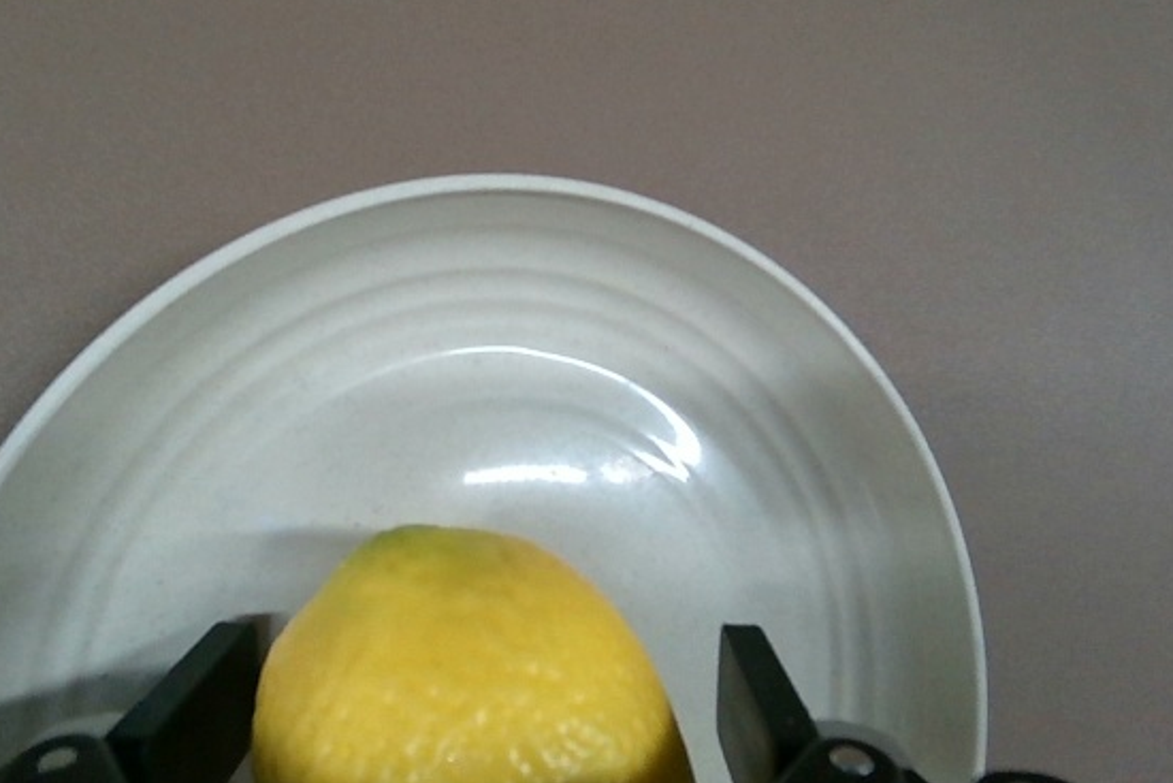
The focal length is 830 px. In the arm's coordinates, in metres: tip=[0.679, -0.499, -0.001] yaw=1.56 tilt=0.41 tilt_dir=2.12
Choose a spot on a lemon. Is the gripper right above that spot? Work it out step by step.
Lemon: at (472, 698)
Where the gripper would land: (490, 667)
Gap right in the picture ≈ -0.019 m
Gap up in the picture ≈ 0.011 m (measured parallel to the ground, though from here the point appears below the landing spot)
Picture right, in the arm's axes = (cos(yaw), sin(yaw)) = (cos(1.56), sin(1.56)) = (0.011, 1.000)
Picture up, in the arm's axes = (-sin(yaw), cos(yaw)) = (-1.000, 0.011)
Move = gap right × picture right + gap up × picture up = -0.019 × (0.011, 1.000) + 0.011 × (-1.000, 0.011) = (-0.011, -0.019) m
Goal = tip + move = (0.679, -0.499) + (-0.011, -0.019) = (0.668, -0.518) m
Distance to move = √((-0.011)² + (-0.019)²) = 0.022 m
Lined up (within 0.02 m)? 0.022 ≥ 0.02, so no
